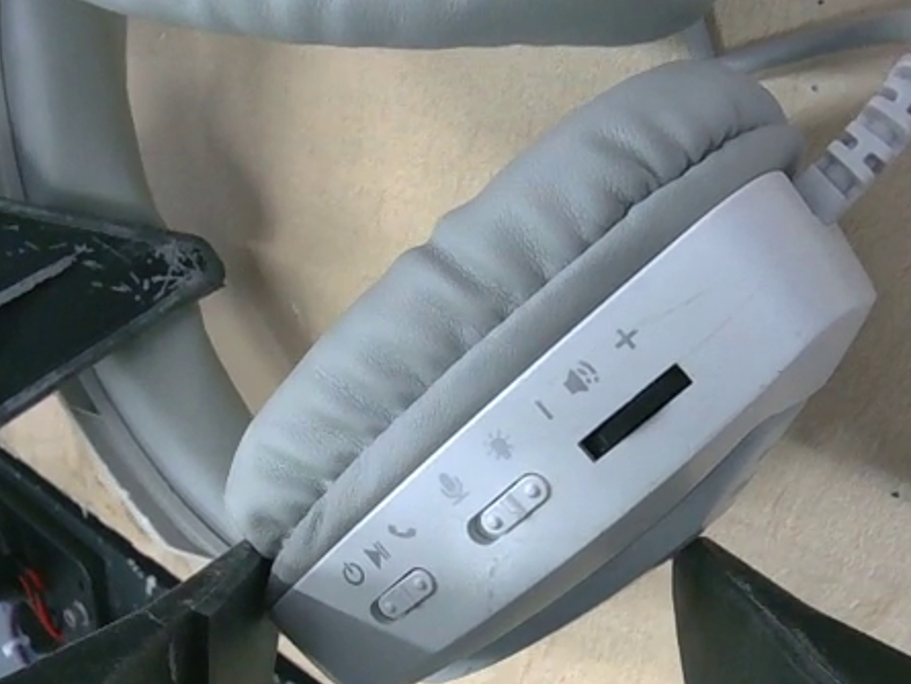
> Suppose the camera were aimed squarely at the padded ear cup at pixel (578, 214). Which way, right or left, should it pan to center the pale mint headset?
left
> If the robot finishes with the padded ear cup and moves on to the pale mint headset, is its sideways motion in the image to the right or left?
left
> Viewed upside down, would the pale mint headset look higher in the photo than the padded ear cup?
yes
